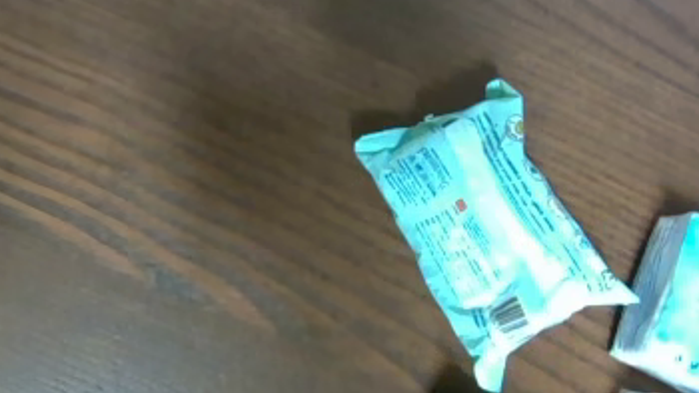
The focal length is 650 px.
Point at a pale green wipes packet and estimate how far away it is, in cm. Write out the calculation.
Location: (516, 272)
Opposite edges: (438, 117), (550, 327)
Apparent size = sqrt((550 - 438)^2 + (327 - 117)^2) = 238 px
Actual size: about 10.0 cm
Distance from the camera = focal length * actual size / apparent size = 650 * 10.0 / 238 = 27.3 cm
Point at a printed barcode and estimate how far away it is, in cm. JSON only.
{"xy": [506, 314], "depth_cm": 27.3}
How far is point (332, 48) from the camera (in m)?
0.316
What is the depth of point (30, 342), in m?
0.284
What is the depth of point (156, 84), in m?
0.305
